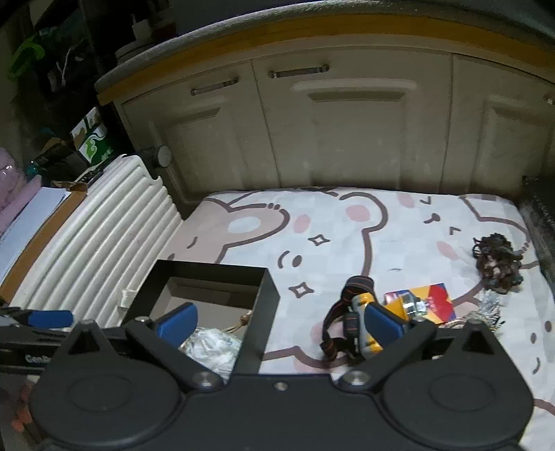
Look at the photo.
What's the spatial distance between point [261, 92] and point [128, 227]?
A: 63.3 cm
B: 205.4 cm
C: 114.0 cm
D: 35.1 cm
D
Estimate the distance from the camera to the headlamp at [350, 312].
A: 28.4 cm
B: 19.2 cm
A
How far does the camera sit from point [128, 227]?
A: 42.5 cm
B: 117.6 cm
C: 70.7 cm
A
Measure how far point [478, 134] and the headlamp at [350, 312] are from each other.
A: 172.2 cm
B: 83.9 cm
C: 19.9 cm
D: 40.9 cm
D
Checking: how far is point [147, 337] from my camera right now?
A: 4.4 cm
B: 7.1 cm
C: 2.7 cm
B
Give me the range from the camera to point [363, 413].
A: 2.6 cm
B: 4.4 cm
B
